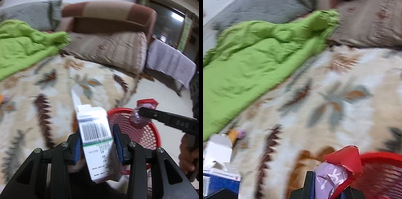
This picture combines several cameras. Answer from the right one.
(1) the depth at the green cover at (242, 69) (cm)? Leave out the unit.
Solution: 82.8
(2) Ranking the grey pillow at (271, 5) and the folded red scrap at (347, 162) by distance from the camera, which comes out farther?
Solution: grey pillow
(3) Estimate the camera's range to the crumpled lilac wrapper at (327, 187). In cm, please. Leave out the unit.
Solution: 9.2
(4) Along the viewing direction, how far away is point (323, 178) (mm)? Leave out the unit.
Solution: 97
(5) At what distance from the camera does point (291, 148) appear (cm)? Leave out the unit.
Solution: 31.9
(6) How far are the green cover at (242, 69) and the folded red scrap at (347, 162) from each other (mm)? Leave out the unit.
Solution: 839
